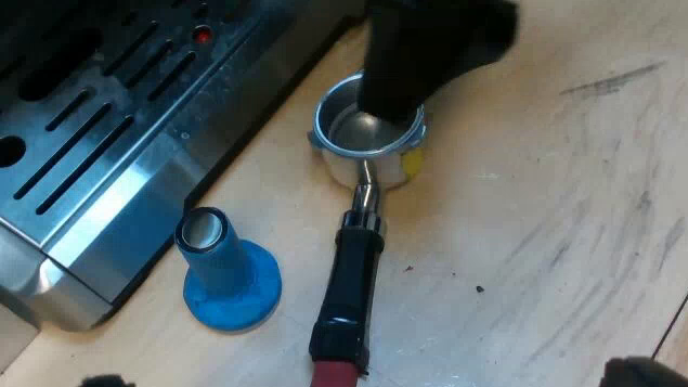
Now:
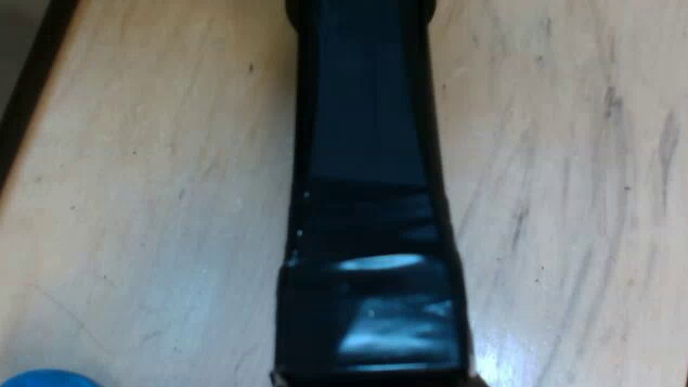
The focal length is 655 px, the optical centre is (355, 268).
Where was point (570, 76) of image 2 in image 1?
[622, 177]
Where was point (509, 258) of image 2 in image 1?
[546, 272]
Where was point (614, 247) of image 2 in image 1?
[617, 286]
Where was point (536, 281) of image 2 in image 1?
[559, 290]
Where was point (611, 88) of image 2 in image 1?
[647, 192]
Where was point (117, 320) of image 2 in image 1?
[294, 232]
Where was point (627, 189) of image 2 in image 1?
[637, 255]
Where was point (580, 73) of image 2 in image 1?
[629, 177]
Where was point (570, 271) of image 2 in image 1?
[583, 291]
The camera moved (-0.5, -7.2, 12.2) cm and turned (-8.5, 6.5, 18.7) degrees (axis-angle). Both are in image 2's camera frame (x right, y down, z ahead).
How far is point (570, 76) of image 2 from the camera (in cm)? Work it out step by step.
In image 1: (622, 177)
Lens distortion: small
With the camera's turn undone = (622, 177) rotated by (8.5, -6.5, -18.7) degrees = (490, 11)
Shift in x = 490 − 570 = -80 px
Pixels from centre = 490 − 355 = 135 px
Depth = (focal length × move right − pixels from centre × move ahead) ÷ shift = (655 × (-0.5) − 135 × 12.2) ÷ (-80) = (-327.5 − 1647) ÷ (-80) = -1974.5 ÷ (-80) = 24.7 cm
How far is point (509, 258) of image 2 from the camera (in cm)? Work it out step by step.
In image 1: (546, 272)
Lens distortion: small
With the camera's turn undone = (546, 272) rotated by (8.5, -6.5, -18.7) degrees = (447, 128)
Shift in y = 128 − 258 = -130 px
Pixels from centre = 128 − 268 = -140 px
Depth = (focal length × move down − pixels from centre × move ahead) ÷ shift = (655 × (-7.2) − (-140) × 12.2) ÷ (-130) = (-4716 − (-1708)) ÷ (-130) = -3008 ÷ (-130) = 23.1 cm
